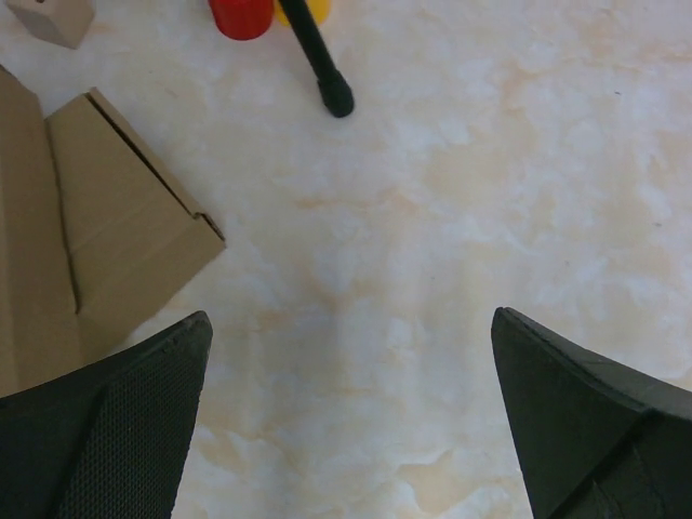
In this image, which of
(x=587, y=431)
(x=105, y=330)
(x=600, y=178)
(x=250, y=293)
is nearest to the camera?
(x=587, y=431)

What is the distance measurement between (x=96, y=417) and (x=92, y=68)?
28.6cm

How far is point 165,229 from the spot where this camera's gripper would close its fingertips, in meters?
0.116

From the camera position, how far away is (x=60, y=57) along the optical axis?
29.7 centimetres

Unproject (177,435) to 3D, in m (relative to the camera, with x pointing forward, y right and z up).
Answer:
(0.118, -0.042, -0.044)

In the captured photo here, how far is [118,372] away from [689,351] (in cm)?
29.5

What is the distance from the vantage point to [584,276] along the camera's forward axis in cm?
27.0

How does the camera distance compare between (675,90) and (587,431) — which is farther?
(675,90)

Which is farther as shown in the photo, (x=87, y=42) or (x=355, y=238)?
(x=87, y=42)

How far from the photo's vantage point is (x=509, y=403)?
13.0cm

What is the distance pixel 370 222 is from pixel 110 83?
186mm

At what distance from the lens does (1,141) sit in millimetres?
194

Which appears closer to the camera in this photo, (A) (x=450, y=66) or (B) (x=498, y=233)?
(B) (x=498, y=233)

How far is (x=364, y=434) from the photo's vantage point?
24.7 cm

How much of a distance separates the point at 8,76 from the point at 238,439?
203mm

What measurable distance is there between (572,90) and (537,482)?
0.887 ft

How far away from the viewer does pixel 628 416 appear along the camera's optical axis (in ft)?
0.242

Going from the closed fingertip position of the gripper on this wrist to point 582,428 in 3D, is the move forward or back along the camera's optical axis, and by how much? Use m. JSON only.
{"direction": "back", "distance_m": 0.061}

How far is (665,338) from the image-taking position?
10.31 inches

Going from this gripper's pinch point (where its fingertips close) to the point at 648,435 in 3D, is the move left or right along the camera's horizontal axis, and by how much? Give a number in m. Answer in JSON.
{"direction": "right", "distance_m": 0.043}

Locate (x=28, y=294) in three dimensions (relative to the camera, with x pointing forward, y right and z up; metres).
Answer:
(0.184, -0.125, -0.014)

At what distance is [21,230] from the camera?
19.1 cm

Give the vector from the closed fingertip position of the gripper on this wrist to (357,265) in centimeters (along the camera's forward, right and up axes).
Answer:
(12.0, 0.4, 1.6)

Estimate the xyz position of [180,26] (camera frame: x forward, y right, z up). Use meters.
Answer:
(0.305, -0.108, 0.152)

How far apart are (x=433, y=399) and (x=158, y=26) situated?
11.37 inches

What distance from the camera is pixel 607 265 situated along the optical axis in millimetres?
272

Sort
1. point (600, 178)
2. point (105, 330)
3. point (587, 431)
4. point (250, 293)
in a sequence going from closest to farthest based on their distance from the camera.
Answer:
1. point (587, 431)
2. point (105, 330)
3. point (250, 293)
4. point (600, 178)
